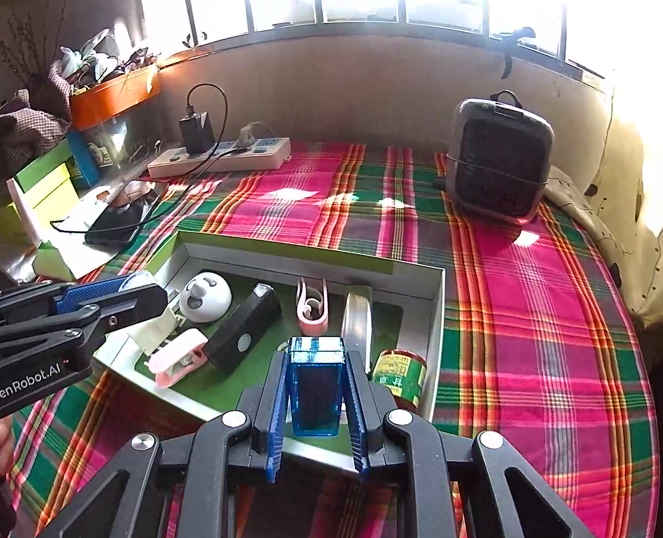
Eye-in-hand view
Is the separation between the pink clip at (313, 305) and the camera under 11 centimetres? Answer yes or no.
No.
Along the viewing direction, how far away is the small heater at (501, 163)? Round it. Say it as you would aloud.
Twenty-seven centimetres.
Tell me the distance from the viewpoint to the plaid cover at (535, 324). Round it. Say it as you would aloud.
Twenty-one centimetres.
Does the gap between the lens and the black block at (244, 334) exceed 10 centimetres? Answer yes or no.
Yes.
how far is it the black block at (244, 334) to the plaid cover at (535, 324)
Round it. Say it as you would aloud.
Twenty-three centimetres.
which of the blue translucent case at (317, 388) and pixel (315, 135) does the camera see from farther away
Pixel (315, 135).
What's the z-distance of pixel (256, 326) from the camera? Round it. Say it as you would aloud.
Twenty centimetres.
